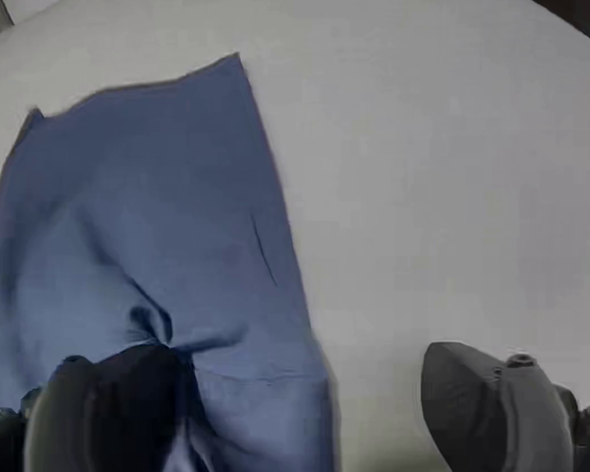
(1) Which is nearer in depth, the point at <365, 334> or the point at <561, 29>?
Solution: the point at <365, 334>
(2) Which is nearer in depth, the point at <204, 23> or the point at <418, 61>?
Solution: the point at <418, 61>
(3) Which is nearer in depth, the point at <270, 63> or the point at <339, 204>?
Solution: the point at <339, 204>
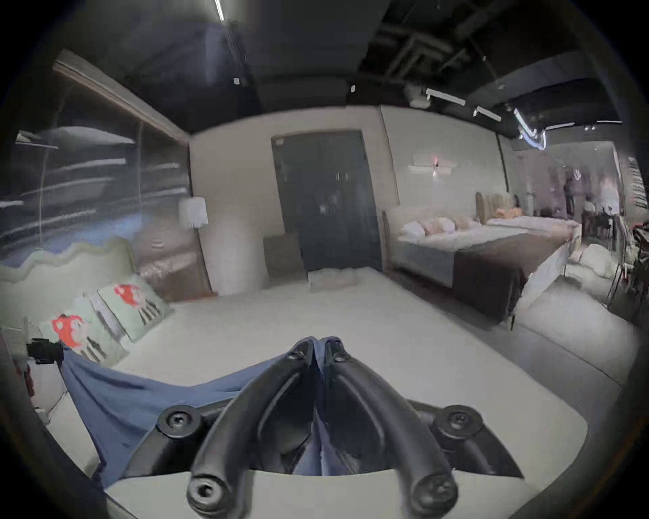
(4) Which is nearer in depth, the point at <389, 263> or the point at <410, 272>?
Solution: the point at <410, 272>
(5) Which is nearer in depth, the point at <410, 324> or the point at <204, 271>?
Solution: the point at <410, 324>
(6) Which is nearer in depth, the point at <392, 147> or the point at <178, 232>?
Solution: the point at <178, 232>
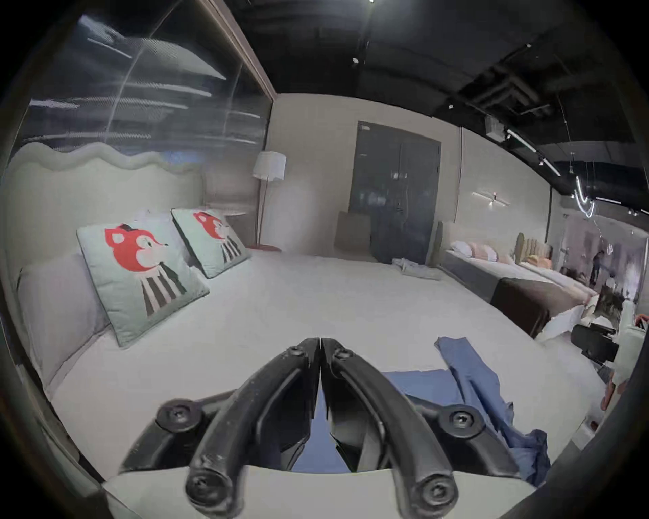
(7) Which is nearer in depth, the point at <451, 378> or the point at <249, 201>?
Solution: the point at <451, 378>
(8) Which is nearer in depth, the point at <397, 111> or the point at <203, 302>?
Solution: the point at <203, 302>
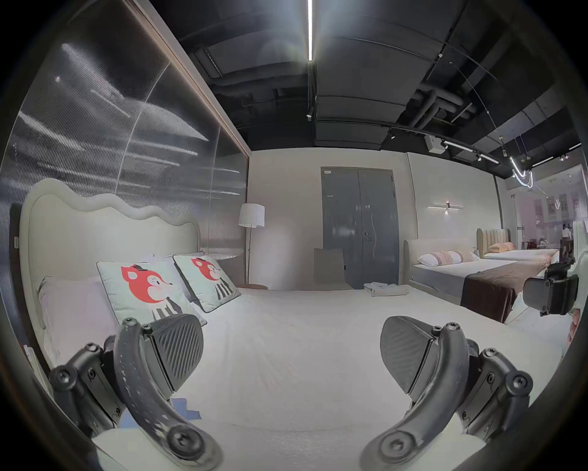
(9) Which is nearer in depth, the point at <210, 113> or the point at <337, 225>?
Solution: the point at <210, 113>
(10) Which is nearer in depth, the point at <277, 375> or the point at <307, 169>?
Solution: the point at <277, 375>
